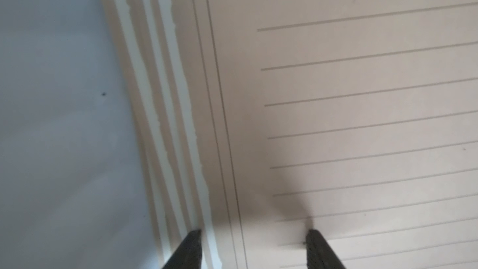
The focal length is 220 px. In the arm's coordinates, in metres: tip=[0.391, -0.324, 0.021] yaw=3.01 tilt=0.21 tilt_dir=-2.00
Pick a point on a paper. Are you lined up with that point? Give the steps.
Paper: pixel (374, 44)
Spot straight below the gripper: (253, 241)
Error right in the image: about 0.040 m
Error up in the image: about 0.076 m
Image right, in the arm's axes = (cos(yaw), sin(yaw)) = (cos(3.01), sin(3.01)) = (-0.991, 0.131)
Image up, in the arm's axes = (-sin(yaw), cos(yaw)) = (-0.131, -0.991)
Move = error right * image right + error up * image up = 0.040 * (-0.991, 0.131) + 0.076 * (-0.131, -0.991) = (-0.050, -0.070) m
Goal = tip + move = (0.391, -0.324) + (-0.050, -0.070) = (0.341, -0.394) m
Length of the move = sqrt((-0.050)^2 + (-0.070)^2) = 0.086 m
Lined up (within 0.02 m)? 0.086 >= 0.02, so no
